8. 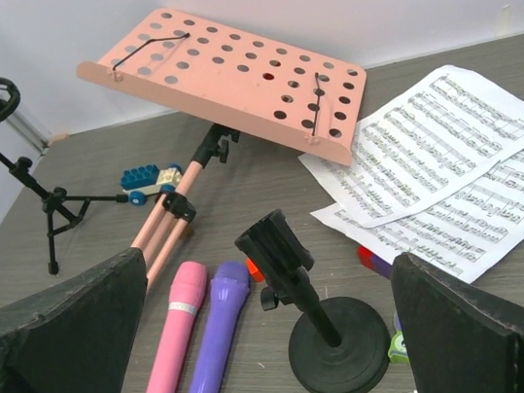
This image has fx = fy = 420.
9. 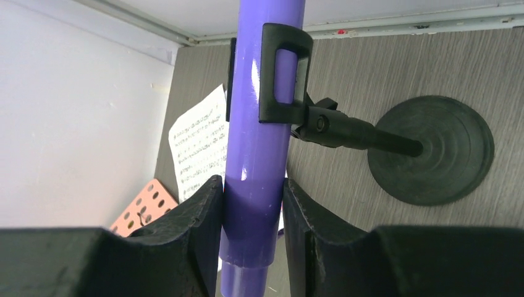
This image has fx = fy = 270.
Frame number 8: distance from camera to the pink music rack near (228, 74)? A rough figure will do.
Looking through the camera, the pink music rack near (228, 74) is about 67 cm away.
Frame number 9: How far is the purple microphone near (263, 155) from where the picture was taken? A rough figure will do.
The purple microphone near (263, 155) is at a depth of 12 cm.
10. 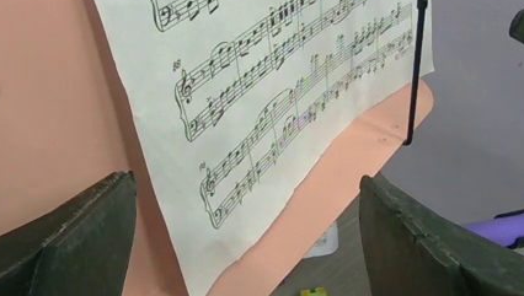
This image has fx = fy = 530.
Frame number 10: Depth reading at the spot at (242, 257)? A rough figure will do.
Relative to the camera, the spot at (242, 257) sits at a depth of 22 cm.
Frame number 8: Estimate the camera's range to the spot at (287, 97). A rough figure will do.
The depth at the spot at (287, 97) is 66 cm.
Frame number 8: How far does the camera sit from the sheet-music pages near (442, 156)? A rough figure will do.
The sheet-music pages near (442, 156) sit 56 cm from the camera.
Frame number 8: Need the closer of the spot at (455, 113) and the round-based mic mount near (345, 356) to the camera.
Of the spot at (455, 113) and the round-based mic mount near (345, 356), nearest the camera position is the round-based mic mount near (345, 356).
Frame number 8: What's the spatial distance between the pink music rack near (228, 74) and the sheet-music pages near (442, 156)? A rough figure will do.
In the real scene, the pink music rack near (228, 74) and the sheet-music pages near (442, 156) are separated by 34 cm, point to point.
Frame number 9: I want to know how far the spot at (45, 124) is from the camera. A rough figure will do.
The estimated depth of the spot at (45, 124) from the camera is 54 cm.
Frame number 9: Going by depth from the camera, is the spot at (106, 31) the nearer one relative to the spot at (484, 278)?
nope
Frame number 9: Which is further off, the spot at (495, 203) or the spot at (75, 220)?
Comparing how far the spot at (495, 203) and the spot at (75, 220) are from the camera, the farther is the spot at (75, 220).
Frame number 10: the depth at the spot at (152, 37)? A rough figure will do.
From where the picture was taken, the spot at (152, 37) is about 15 cm away.
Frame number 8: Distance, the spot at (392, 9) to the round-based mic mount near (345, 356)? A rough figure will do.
Taking depth into account, the spot at (392, 9) and the round-based mic mount near (345, 356) are 56 cm apart.
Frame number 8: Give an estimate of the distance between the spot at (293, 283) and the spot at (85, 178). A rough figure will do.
The real-world distance between the spot at (293, 283) and the spot at (85, 178) is approximately 68 cm.
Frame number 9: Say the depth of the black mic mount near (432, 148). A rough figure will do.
The z-distance from the camera to the black mic mount near (432, 148) is 26 cm.
